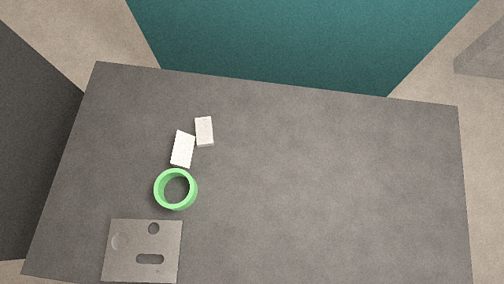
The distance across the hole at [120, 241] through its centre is 4.2 cm.
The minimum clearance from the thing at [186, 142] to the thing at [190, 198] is 1.2 cm.
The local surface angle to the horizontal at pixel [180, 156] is 45°.
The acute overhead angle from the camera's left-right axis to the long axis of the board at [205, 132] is 82°.
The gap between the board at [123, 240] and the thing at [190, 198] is 2.4 cm.
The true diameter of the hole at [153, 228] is 2.8 cm.
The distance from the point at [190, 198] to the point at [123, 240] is 19.2 cm.
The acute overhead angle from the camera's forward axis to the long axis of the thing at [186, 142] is 6°.
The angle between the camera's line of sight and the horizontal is 72°.
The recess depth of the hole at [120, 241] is 1.0 cm.
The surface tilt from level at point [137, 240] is 0°.
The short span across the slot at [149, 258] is 2.1 cm.
